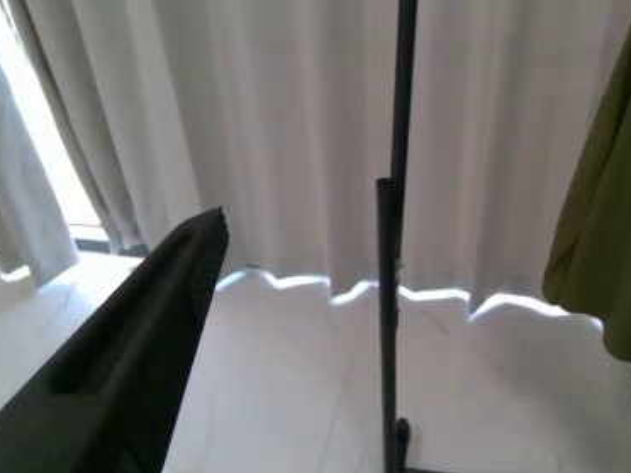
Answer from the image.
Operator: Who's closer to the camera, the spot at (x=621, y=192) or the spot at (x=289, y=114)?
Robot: The spot at (x=621, y=192)
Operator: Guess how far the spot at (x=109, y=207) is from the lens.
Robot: 175 cm
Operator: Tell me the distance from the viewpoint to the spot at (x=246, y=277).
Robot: 176 cm
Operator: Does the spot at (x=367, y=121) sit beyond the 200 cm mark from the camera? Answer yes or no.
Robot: No
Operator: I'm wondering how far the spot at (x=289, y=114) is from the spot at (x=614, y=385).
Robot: 109 cm
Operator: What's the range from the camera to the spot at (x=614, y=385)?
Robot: 130 cm
